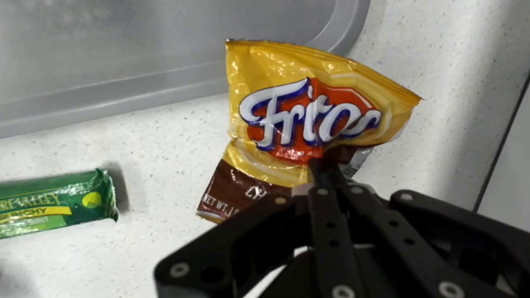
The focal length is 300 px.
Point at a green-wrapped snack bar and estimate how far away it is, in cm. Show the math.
Location: (54, 203)
Endpoints: (52, 176), (60, 227)
Apparent span = sqrt((60 - 52)**2 + (227 - 176)**2) = 52 px
Physical span ~ 4.2 cm
Depth = focal length * physical span / apparent span = 300 * 4.2 / 52 = 24.2 cm
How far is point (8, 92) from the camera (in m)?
0.209
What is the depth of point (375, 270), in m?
0.085
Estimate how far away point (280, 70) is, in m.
0.146
